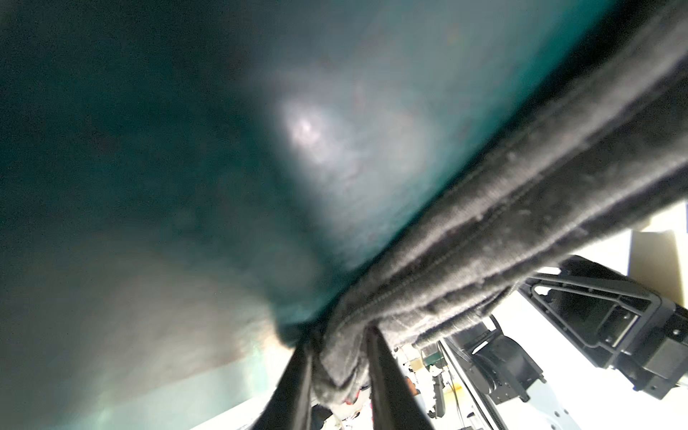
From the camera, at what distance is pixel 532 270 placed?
8.7 centimetres

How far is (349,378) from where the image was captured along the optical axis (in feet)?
0.360

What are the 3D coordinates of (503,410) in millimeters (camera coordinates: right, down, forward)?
(248, 288, 368)

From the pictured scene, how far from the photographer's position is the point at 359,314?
96mm

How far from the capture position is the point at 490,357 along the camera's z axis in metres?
0.412

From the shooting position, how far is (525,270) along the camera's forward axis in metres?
0.088

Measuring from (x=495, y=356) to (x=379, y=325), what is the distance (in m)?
0.440

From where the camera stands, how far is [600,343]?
0.196m

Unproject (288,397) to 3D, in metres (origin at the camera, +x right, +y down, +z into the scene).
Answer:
(-0.014, 0.047, 0.064)

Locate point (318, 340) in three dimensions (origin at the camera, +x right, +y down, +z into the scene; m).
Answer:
(-0.010, 0.055, 0.108)

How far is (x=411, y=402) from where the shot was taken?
6.3 cm

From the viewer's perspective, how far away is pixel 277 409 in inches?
2.42

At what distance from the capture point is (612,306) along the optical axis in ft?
0.679
